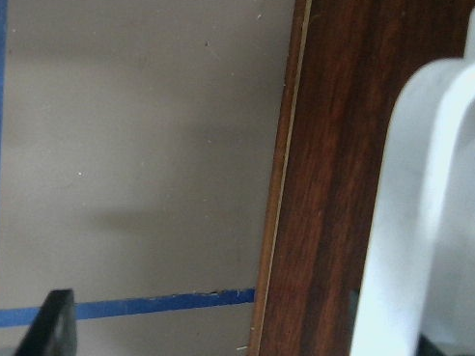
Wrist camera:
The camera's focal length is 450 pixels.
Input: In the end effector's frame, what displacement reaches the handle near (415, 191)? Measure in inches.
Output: right: 2.2 inches / up: 1.8 inches / back: 1.2 inches
